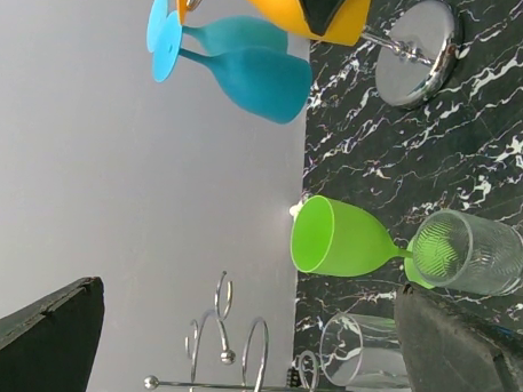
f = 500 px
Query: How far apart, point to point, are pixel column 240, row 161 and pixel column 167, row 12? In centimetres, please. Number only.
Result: 32.5
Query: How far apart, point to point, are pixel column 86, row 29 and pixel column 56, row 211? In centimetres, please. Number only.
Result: 30.2
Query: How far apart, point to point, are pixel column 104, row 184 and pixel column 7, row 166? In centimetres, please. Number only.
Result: 13.5
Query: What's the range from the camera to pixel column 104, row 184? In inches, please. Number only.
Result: 29.4
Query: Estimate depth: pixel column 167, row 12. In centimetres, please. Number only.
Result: 59.4
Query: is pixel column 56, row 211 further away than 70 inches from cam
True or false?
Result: False
